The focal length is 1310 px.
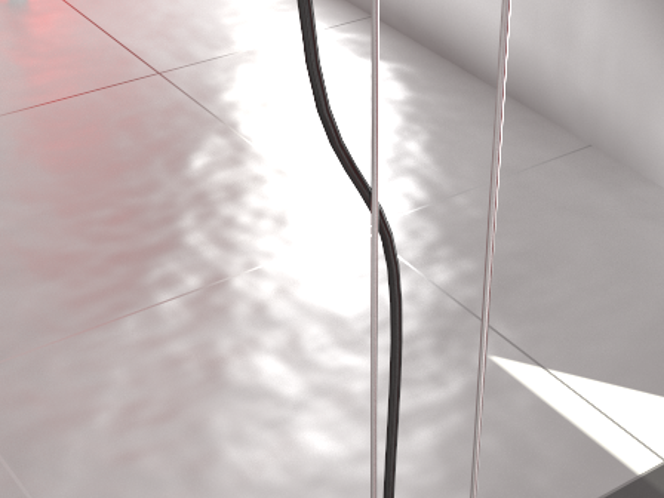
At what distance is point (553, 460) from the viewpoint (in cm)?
364

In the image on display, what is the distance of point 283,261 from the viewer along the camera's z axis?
14.8 ft

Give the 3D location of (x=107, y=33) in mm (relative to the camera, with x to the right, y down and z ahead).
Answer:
(-990, -953, 6069)

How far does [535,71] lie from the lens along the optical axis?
210 inches

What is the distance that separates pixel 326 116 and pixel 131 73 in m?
5.42

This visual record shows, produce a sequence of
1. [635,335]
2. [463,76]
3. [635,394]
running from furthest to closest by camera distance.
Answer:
[463,76], [635,335], [635,394]

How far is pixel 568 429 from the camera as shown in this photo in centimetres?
375

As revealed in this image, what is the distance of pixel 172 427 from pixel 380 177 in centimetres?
156

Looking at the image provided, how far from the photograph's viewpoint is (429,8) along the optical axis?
5.84 m

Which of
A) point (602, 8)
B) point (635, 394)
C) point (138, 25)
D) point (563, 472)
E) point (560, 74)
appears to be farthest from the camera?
point (138, 25)

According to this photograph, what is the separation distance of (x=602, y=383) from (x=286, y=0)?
3.10 m

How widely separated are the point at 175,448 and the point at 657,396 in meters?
1.43

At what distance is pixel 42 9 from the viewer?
20.6ft

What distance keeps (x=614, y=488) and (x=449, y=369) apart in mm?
683

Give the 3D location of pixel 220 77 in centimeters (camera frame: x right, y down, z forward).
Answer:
(-47, -72, 569)

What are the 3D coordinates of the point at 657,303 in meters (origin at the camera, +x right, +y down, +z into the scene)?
(1.08, 0.18, 4.27)

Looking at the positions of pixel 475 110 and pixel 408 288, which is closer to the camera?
pixel 408 288

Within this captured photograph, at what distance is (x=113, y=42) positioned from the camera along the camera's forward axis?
599 cm

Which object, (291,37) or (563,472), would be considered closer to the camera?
(563,472)

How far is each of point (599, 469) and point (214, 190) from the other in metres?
1.94

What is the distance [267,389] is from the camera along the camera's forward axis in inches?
155

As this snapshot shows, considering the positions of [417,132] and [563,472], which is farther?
[417,132]

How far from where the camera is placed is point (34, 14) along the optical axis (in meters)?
6.25
